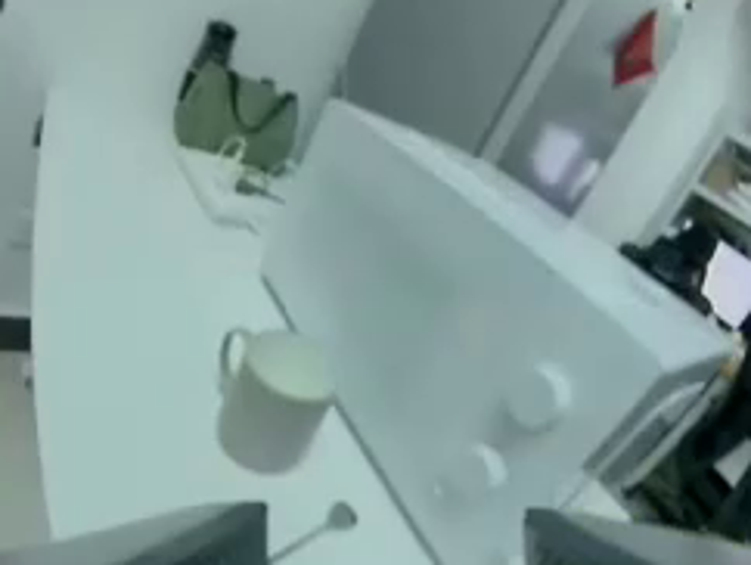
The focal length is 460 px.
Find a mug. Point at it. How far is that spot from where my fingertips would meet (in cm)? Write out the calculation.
Where the fingertips would meet: at (361, 507), depth ≈ 10.7 cm
Mug: at (277, 392), depth ≈ 32.9 cm
Ahead = object depth - fingertip depth = 32.9 - 10.7 = 22.2 cm
Right of the fingertips ≈ -7.5 cm
Down from the fingertips ≈ 2.3 cm
Total distance = √(ahead² + right² + down²) = √(22.2² + (-7.5)² + 2.3²) = 23.5 cm
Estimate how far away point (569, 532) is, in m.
0.10
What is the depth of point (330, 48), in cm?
112.7
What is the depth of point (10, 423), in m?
0.96
